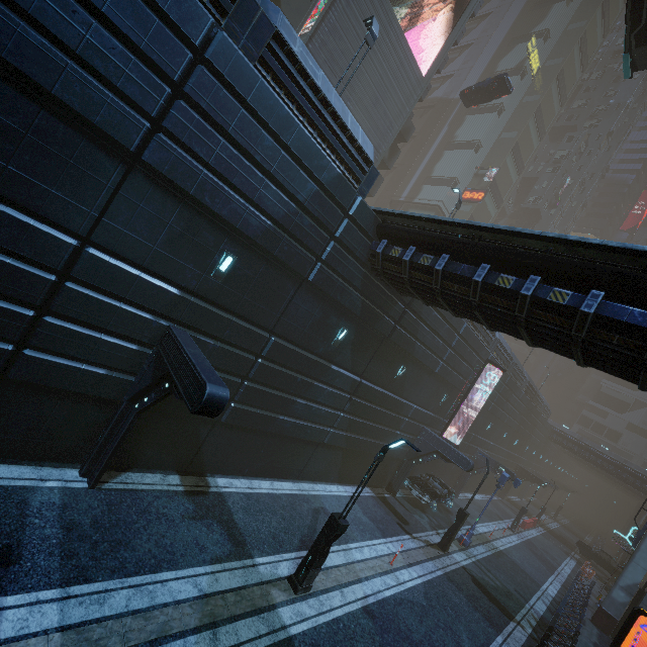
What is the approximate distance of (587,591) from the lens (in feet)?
74.6

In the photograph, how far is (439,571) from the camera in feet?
51.4

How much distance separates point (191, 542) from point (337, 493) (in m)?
9.45

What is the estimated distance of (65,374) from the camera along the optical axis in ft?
27.0

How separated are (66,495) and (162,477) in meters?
2.93

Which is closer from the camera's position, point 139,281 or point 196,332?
point 139,281

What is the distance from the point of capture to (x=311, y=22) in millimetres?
36375

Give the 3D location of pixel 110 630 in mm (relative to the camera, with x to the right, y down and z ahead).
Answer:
(-4163, 6002, 6328)

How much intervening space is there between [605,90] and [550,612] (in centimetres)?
7890

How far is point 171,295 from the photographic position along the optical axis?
9.05 metres

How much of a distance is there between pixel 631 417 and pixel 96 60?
330ft

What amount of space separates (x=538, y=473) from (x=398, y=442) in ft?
179

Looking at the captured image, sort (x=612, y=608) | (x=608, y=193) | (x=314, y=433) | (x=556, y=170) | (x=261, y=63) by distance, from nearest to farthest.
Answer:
(x=261, y=63) < (x=314, y=433) < (x=612, y=608) < (x=556, y=170) < (x=608, y=193)

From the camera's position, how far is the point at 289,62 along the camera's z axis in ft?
29.9

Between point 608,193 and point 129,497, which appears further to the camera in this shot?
point 608,193

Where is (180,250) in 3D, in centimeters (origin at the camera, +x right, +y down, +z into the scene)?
(-396, -203, 895)

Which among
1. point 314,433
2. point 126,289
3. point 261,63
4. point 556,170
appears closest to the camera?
point 126,289

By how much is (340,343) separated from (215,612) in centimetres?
941

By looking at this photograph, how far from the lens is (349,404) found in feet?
52.0

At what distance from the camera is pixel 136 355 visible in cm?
909

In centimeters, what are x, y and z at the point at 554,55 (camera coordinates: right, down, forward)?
(3269, -3798, 4578)

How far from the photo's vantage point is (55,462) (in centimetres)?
911

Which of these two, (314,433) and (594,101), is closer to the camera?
(314,433)
